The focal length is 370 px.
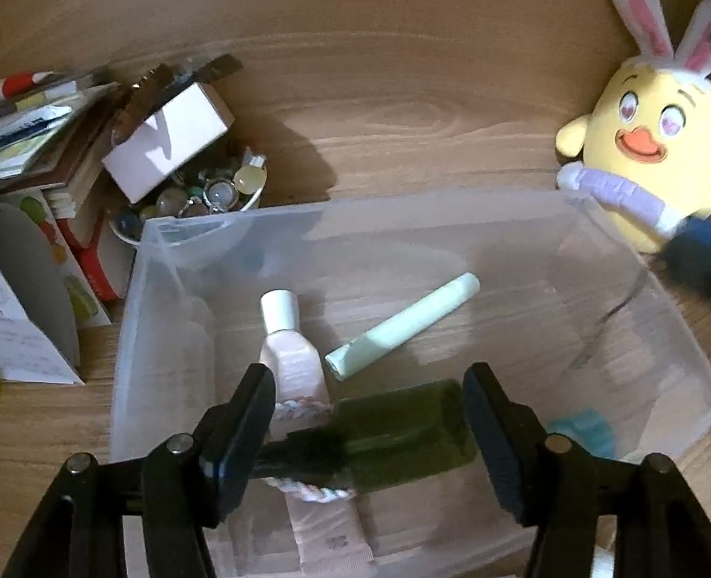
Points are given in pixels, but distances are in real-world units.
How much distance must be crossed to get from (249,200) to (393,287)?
0.102 meters

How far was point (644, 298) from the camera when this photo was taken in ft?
0.532

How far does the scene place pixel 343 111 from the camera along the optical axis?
0.261m

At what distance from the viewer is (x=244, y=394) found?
9.7 centimetres

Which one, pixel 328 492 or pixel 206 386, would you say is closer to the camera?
pixel 328 492

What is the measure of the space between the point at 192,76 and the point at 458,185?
25.5 cm

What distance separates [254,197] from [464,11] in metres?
0.205

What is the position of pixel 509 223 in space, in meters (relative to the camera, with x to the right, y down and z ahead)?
(0.092, -0.039, 0.208)

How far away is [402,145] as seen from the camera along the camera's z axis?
296 mm

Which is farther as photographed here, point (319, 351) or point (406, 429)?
point (319, 351)

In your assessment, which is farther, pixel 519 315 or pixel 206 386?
pixel 519 315

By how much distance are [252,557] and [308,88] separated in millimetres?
289

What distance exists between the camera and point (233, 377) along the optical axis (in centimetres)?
19.3

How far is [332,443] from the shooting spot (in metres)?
0.144

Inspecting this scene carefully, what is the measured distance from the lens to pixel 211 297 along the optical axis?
0.671 feet

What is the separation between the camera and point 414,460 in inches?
5.80

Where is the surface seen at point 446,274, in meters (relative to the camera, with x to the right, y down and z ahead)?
(0.058, -0.009, 0.235)

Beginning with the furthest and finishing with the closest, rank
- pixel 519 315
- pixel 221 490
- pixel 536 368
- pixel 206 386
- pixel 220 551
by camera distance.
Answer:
pixel 519 315 > pixel 536 368 > pixel 206 386 > pixel 220 551 > pixel 221 490

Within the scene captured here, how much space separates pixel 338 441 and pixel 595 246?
0.188m

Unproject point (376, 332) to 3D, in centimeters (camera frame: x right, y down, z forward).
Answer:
(1.1, 2.3, 19.7)

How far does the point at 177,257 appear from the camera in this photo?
0.575 ft

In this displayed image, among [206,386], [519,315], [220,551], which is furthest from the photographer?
[519,315]

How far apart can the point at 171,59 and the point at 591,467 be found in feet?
0.962
